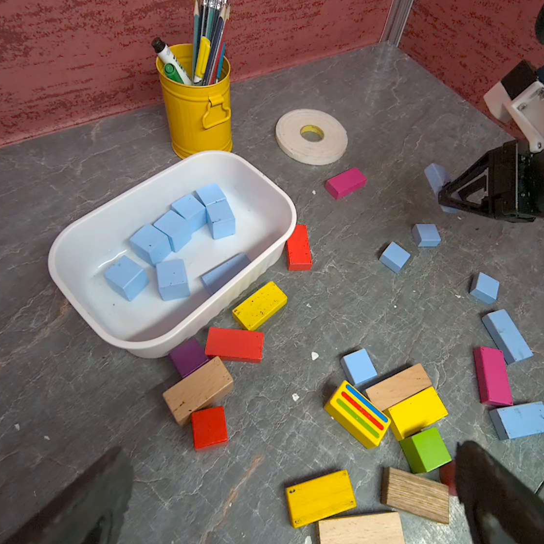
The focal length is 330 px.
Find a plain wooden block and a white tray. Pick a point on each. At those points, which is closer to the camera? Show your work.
Plain wooden block: at (357, 534), depth ~ 28.4 cm
White tray: at (146, 326), depth ~ 36.0 cm
Depths: 28.4 < 36.0
Closer to the camera: plain wooden block
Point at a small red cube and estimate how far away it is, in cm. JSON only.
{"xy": [211, 435], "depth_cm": 29.3}
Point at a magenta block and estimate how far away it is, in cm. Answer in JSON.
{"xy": [490, 358], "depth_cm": 38.3}
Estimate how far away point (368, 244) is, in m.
0.464
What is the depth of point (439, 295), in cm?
43.7
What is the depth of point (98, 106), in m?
0.520
